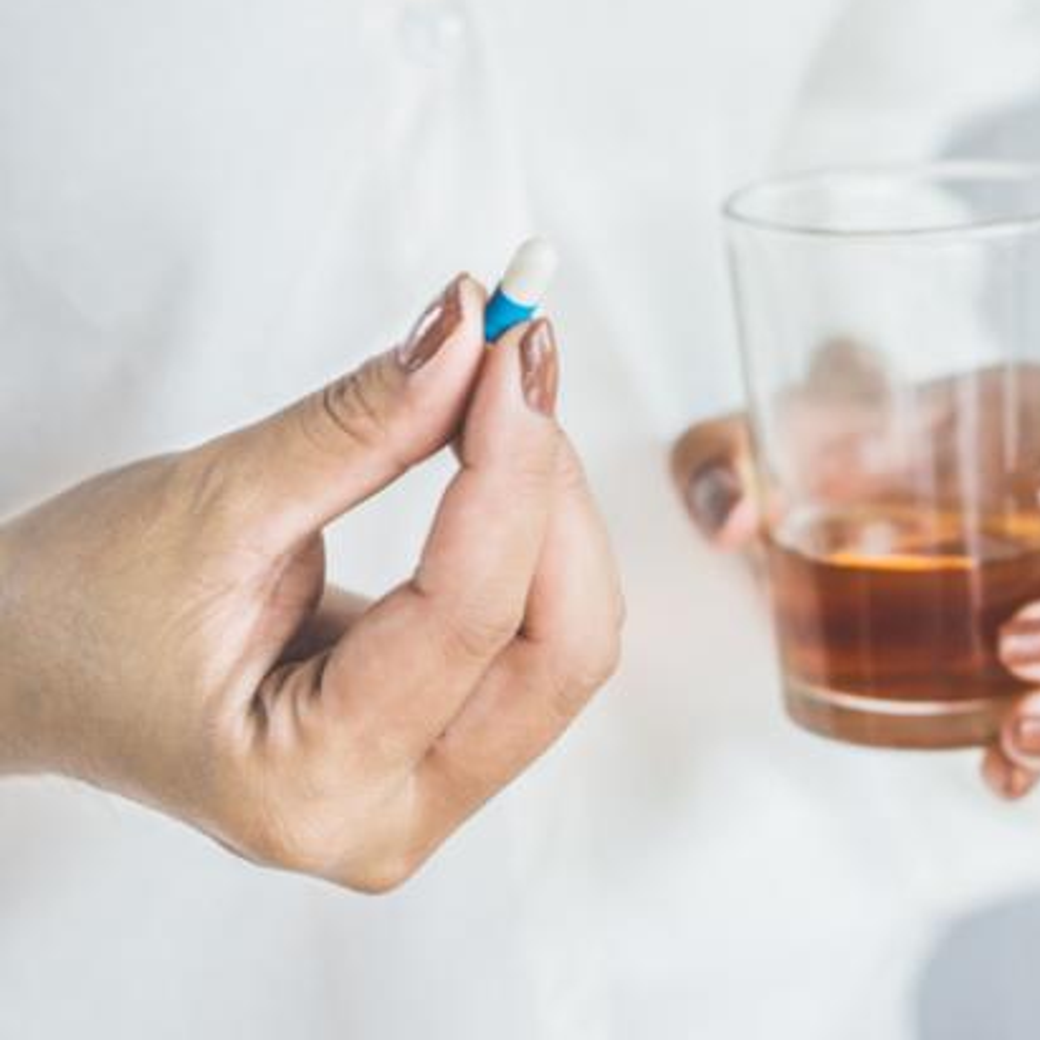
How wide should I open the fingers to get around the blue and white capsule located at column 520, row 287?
6 millimetres
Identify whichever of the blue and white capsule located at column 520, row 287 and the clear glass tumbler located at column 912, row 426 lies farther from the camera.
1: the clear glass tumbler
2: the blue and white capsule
1
